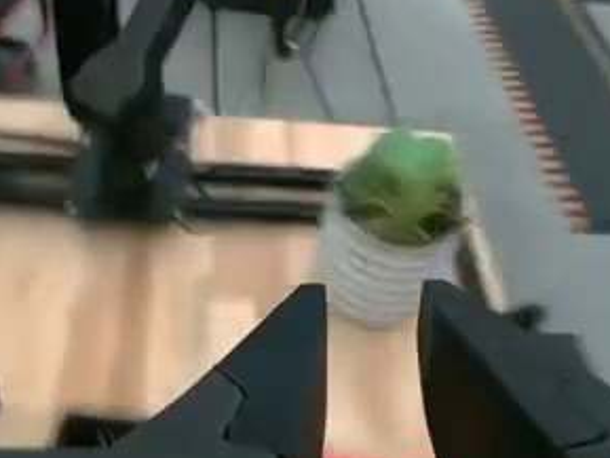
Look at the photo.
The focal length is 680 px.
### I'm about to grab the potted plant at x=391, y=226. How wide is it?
My estimate is 125 millimeters.

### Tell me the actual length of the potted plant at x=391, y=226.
It measures roughly 199 millimeters.

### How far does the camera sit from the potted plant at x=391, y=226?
612 millimeters, roughly.

